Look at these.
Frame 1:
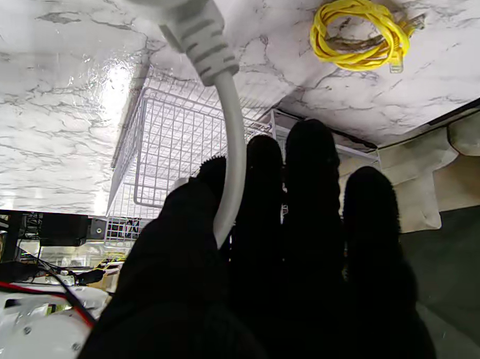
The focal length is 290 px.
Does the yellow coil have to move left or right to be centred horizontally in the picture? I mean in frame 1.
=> Left.
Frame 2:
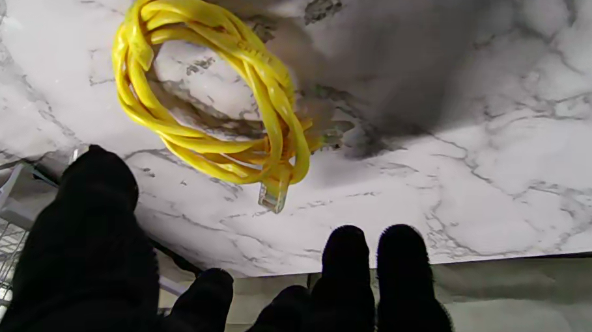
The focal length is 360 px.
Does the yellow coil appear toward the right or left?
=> Left.
